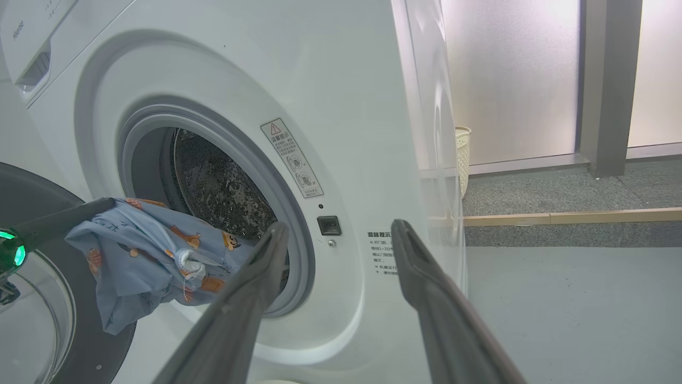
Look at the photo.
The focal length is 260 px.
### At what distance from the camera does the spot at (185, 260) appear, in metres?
About 0.279m.

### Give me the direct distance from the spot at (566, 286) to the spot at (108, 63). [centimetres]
Just about 104.2cm.

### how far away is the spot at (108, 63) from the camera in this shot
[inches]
Its depth is about 11.6in.

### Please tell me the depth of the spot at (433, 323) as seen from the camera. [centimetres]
7.0cm or so.

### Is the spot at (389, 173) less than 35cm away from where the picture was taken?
yes

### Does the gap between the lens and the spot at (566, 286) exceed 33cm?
yes

